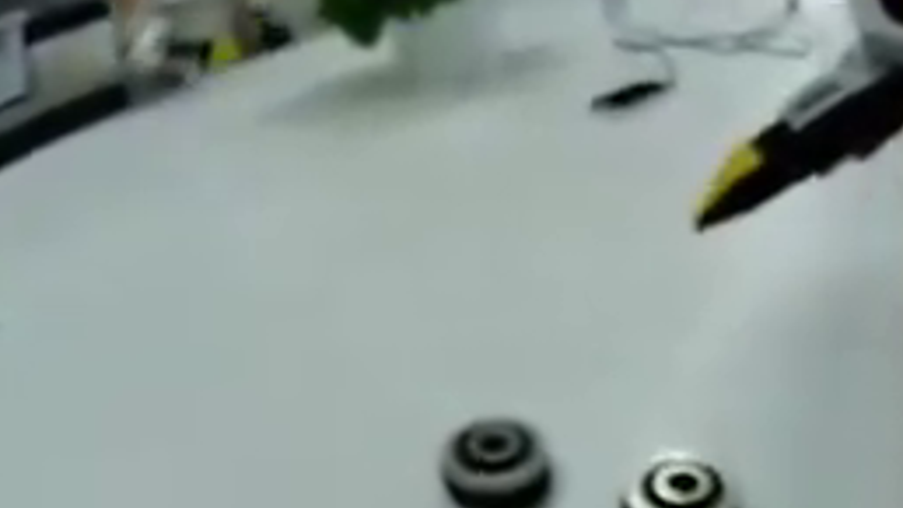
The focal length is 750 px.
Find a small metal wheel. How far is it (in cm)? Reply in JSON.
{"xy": [491, 460], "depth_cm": 28.2}
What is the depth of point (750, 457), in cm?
30.1
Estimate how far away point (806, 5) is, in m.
1.412
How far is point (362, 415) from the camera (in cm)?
34.1
